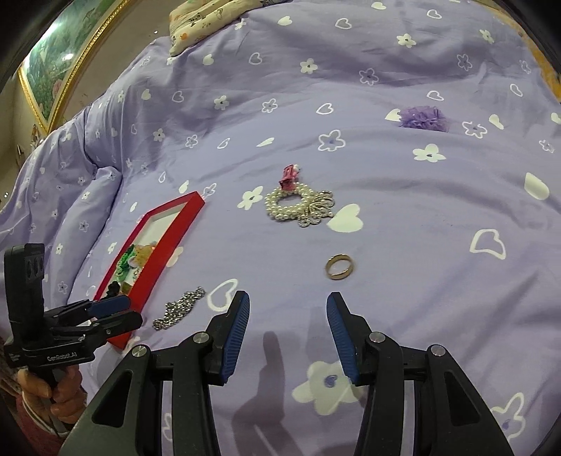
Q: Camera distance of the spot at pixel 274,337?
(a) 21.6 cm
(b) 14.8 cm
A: (b) 14.8 cm
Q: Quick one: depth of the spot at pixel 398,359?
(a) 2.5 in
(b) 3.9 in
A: (a) 2.5 in
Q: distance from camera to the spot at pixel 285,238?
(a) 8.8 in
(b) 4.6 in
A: (a) 8.8 in
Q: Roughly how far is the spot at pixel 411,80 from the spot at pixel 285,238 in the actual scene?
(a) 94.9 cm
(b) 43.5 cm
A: (b) 43.5 cm
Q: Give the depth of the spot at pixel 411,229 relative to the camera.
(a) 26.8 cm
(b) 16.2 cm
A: (b) 16.2 cm
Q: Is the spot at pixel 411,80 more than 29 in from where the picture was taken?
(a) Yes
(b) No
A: (b) No
